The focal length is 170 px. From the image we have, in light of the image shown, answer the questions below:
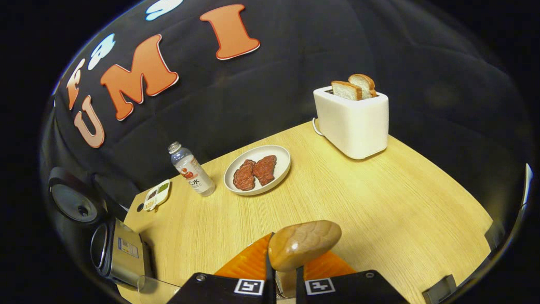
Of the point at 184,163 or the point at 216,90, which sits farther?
the point at 216,90

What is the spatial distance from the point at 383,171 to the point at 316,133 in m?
0.28

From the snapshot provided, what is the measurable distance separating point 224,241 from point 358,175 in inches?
13.33

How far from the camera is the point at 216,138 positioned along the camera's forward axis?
25.31 inches

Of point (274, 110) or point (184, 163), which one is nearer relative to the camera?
point (184, 163)

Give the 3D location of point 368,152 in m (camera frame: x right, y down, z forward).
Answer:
(0.228, -0.003, 0.341)

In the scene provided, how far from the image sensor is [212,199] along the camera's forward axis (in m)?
0.45

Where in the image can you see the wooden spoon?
[304, 243]

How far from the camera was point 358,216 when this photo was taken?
9.83 inches

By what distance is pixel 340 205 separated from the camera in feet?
0.94

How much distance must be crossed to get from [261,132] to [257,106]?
0.399 feet

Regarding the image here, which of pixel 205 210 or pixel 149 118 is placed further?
pixel 149 118

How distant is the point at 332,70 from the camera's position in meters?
0.55

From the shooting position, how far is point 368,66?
0.54m

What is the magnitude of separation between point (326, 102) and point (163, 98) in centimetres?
56.6

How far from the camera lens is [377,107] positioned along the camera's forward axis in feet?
0.92

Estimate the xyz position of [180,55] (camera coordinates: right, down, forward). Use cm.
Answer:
(-32.4, -39.5, 43.6)

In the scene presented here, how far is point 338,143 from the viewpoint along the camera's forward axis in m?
0.40
